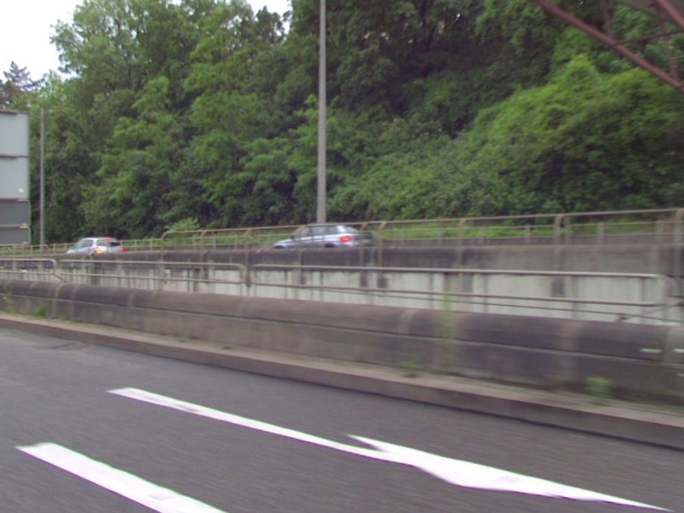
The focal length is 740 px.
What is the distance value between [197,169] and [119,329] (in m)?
31.8

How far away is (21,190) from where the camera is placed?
55.1 feet

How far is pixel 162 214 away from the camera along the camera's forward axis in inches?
1741

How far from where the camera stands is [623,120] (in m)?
24.6

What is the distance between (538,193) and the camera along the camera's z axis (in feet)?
88.1

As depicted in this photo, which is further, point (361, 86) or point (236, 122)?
point (236, 122)

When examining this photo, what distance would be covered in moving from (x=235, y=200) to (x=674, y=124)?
2305 cm

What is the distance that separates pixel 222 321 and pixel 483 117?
25.7 metres

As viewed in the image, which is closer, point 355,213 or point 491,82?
point 355,213

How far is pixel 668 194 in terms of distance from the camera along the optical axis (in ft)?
78.5

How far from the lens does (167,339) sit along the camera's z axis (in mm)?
10246

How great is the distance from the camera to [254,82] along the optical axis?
44.4 m

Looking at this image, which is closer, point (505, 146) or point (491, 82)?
point (505, 146)

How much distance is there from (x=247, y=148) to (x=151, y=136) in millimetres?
7233

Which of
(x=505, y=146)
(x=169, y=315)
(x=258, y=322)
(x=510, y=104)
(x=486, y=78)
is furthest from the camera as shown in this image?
(x=486, y=78)

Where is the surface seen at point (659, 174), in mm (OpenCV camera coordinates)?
(10237, -2596, 24785)

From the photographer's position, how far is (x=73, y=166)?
175ft

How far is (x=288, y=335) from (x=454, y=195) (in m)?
22.0

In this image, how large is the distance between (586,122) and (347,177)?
43.0 ft

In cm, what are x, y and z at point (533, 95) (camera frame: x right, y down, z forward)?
(761, -626, 3000)

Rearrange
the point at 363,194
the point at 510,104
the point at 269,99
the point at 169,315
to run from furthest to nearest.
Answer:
the point at 269,99 → the point at 363,194 → the point at 510,104 → the point at 169,315

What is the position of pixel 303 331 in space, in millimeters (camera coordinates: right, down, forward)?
(-464, 856, 8732)

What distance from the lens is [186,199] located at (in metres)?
41.9
